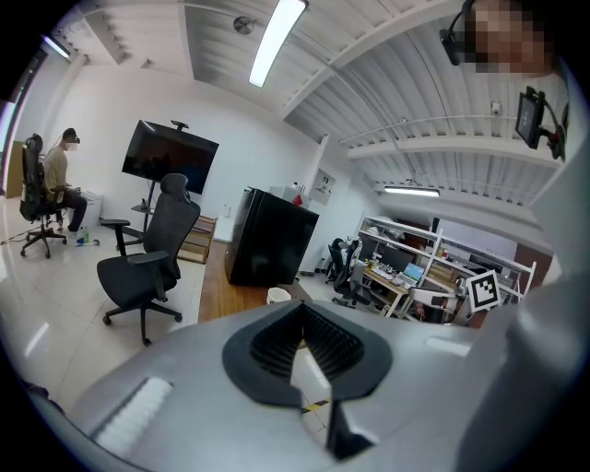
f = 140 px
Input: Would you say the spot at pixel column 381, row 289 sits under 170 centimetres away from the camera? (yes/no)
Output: No
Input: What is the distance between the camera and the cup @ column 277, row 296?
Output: The camera is 60 centimetres from the cup @ column 277, row 296.
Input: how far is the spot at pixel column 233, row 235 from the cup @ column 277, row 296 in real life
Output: Best guess: 41 centimetres.
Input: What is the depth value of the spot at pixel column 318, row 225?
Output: About 272 centimetres.
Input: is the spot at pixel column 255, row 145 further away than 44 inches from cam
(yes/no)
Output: Yes
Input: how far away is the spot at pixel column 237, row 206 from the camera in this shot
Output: It's 210 centimetres away.
